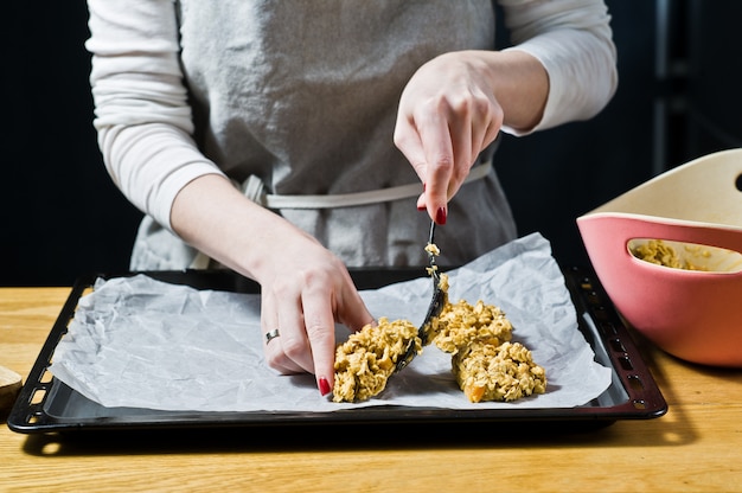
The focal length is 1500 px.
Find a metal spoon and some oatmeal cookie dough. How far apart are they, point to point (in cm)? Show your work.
Metal spoon: pixel (433, 306), depth ≈ 108.9 cm
Oatmeal cookie dough: pixel (497, 372), depth ≈ 103.0 cm
Difference in the image plane ≈ 6.0 cm
Depth difference = 108.9 − 103.0 = 5.9 cm
Total distance = √(difference in the image plane² + depth difference²) = √(6.0² + 5.9²) = 8.4 cm
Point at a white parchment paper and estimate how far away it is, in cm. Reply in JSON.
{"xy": [235, 371], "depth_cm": 109.8}
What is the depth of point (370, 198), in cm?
131.2
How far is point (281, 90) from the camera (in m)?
1.27
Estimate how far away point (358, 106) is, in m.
1.28
